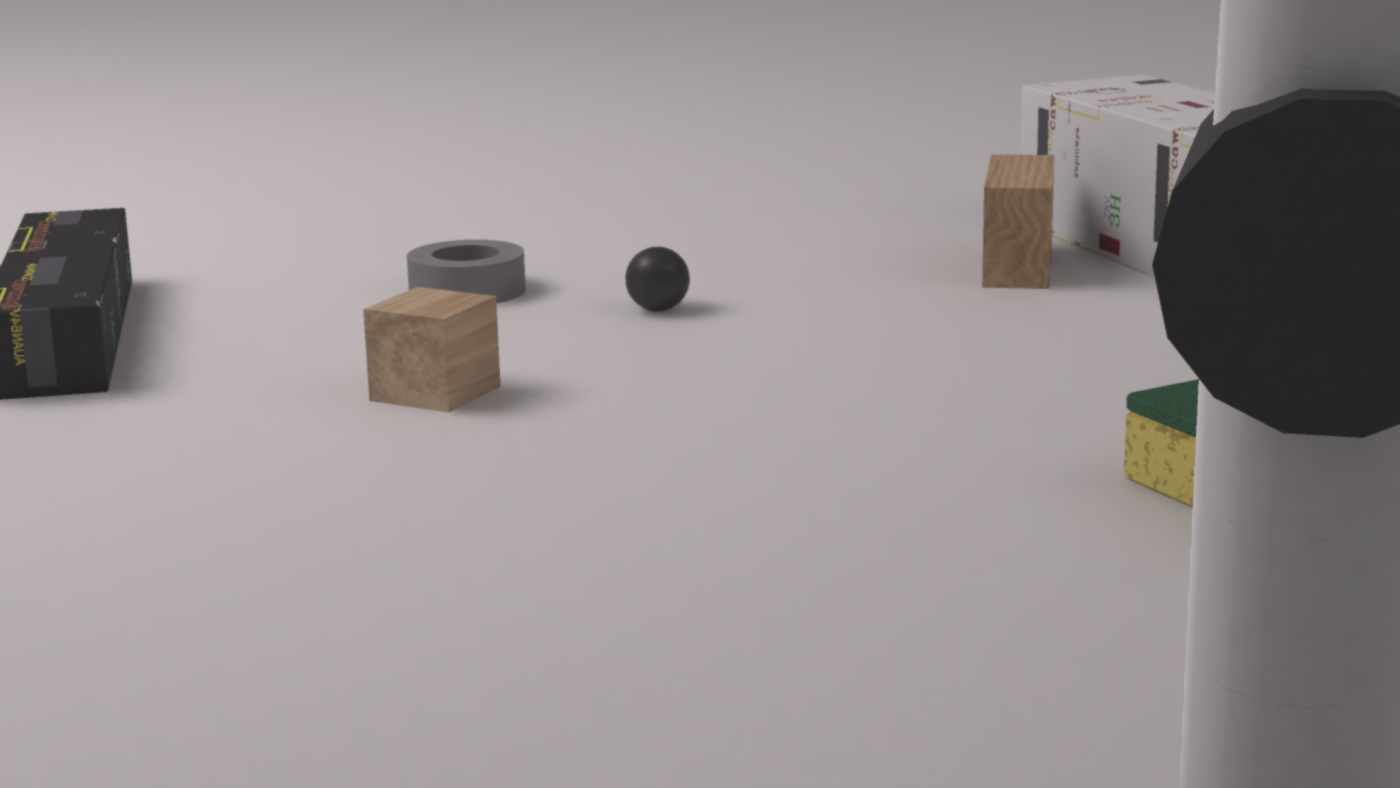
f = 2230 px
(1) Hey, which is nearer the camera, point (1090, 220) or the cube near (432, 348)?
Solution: The cube near (432, 348)
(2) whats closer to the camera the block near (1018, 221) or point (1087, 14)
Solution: The block near (1018, 221)
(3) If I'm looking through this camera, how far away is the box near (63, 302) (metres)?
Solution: 0.905m
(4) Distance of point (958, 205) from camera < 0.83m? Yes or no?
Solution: No
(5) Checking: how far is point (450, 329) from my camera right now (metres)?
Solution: 0.870m
